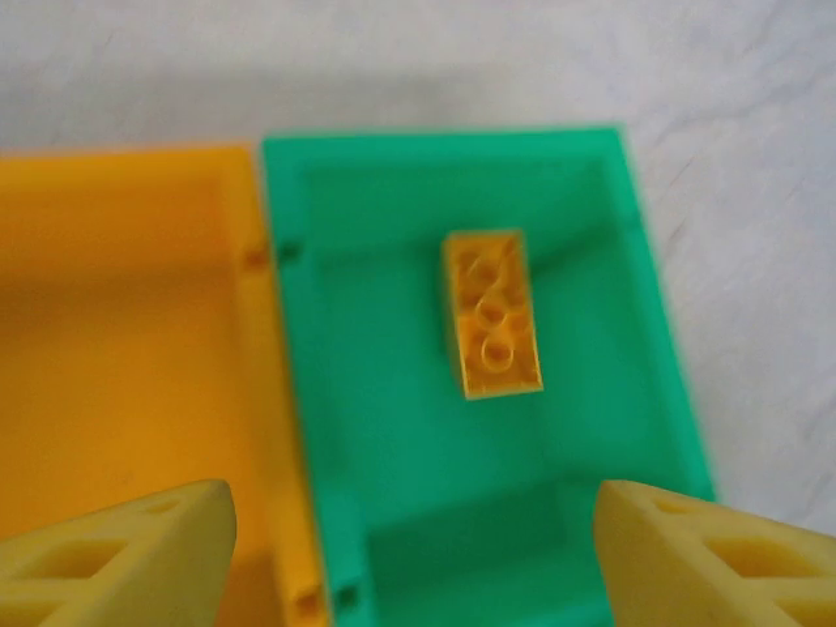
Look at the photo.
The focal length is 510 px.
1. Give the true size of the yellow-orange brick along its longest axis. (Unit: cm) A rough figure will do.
7 centimeters.
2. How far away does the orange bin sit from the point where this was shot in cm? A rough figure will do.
19 centimeters.
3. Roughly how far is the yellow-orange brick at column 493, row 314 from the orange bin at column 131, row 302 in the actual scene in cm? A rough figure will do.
14 centimeters.
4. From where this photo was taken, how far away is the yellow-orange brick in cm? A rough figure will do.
21 centimeters.
